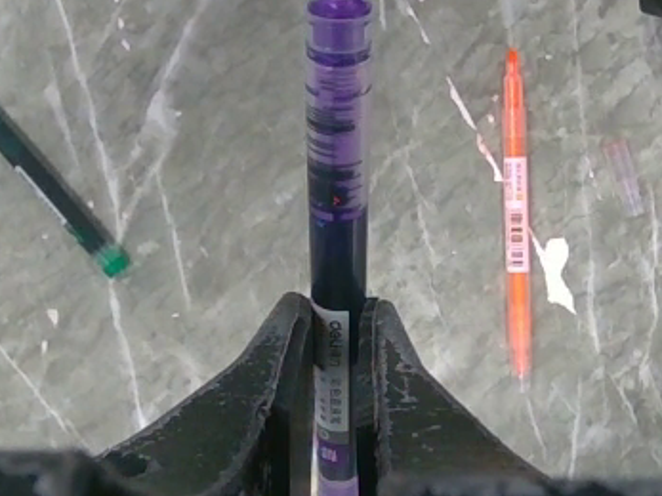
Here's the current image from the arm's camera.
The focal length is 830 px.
The surface at (111, 226) — depth (mm)? Digits only.

347

The surface at (517, 195) — depth (mm)? Digits only.

341

The surface at (212, 86) — depth (mm)? Digits only.

343

The surface at (655, 163) — depth (mm)? Digits only.

350

The surface at (399, 424) — depth (mm)? Digits only.

88

